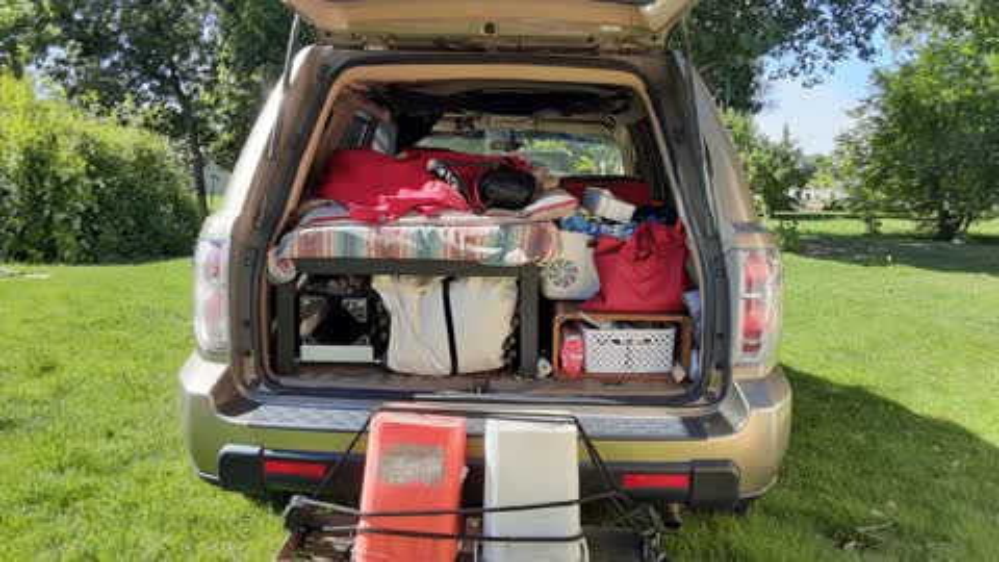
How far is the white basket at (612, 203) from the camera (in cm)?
318.8
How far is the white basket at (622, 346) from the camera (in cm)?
279.1
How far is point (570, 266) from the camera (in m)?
2.938
